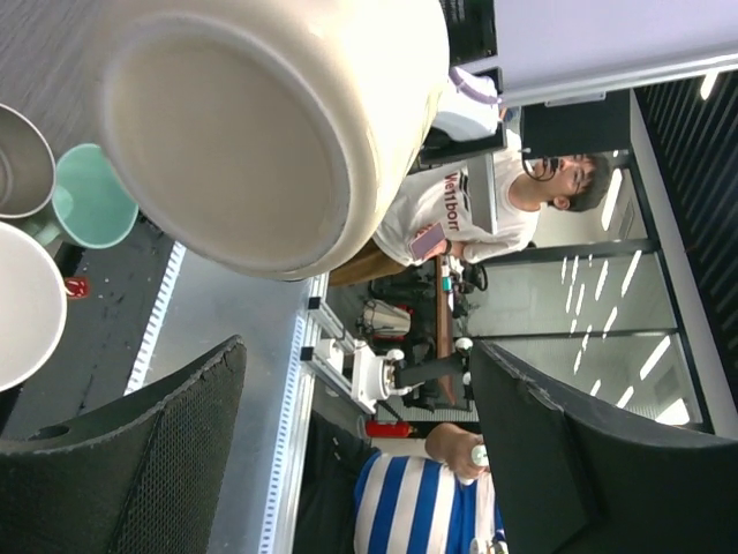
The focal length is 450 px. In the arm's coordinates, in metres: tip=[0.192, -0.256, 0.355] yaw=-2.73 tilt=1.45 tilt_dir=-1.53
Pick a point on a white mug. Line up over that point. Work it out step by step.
White mug: at (265, 126)
Where the gripper would land: left of the picture
Gap right in the picture: about -0.060 m, ignoring height (the point only appears right of the landing spot because of the viewpoint)
Gap up in the picture: about 0.040 m
Picture right, in the arm's axes = (cos(yaw), sin(yaw)) = (cos(-2.73), sin(-2.73)) = (-0.916, -0.400)
Picture up, in the arm's axes = (-sin(yaw), cos(yaw)) = (0.400, -0.916)
Move = gap right * picture right + gap up * picture up = -0.060 * (-0.916, -0.400) + 0.040 * (0.400, -0.916) = (0.071, -0.013) m
Goal = tip + move = (0.192, -0.256) + (0.071, -0.013) = (0.263, -0.269) m
Distance to move = sqrt(0.071^2 + (-0.013)^2) = 0.072 m
Lined up before the move (within 0.02 m)? 0.072 >= 0.02, so no
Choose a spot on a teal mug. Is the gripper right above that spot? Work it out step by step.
Teal mug: at (90, 212)
Where the gripper would land: left of the picture
Gap right in the picture: about 0.154 m
Gap up in the picture: about 0.163 m
Picture right, in the arm's axes = (cos(yaw), sin(yaw)) = (cos(-2.73), sin(-2.73)) = (-0.916, -0.400)
Picture up, in the arm's axes = (-sin(yaw), cos(yaw)) = (0.400, -0.916)
Move = gap right * picture right + gap up * picture up = 0.154 * (-0.916, -0.400) + 0.163 * (0.400, -0.916) = (-0.076, -0.211) m
Goal = tip + move = (0.192, -0.256) + (-0.076, -0.211) = (0.116, -0.467) m
Distance to move = sqrt((-0.076)^2 + (-0.211)^2) = 0.224 m
Lined up (within 0.02 m)? 0.224 >= 0.02, so no
